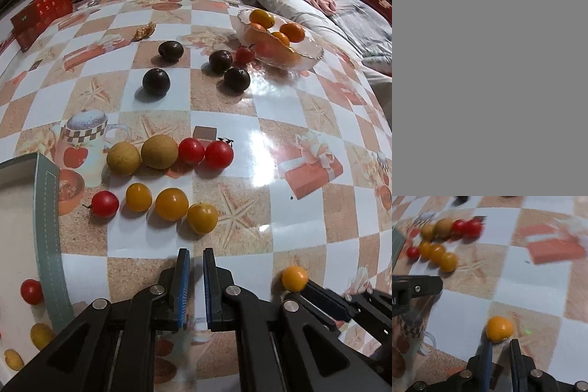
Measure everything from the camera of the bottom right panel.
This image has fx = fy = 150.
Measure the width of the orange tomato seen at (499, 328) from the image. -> 2.4 cm
